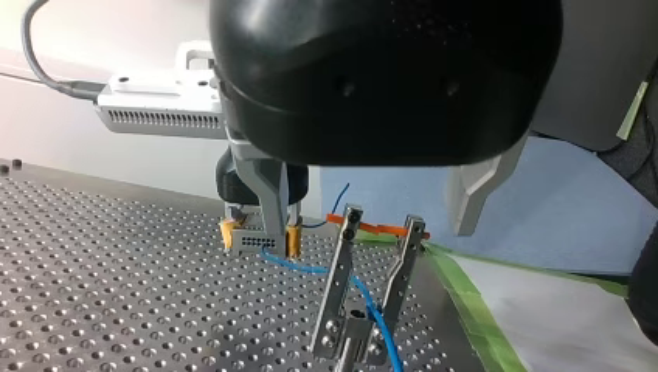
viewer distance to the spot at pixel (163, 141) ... 1.020 meters.
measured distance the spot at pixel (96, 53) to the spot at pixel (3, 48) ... 0.214 meters.
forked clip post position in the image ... (337, 299)
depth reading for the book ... Not in this picture.
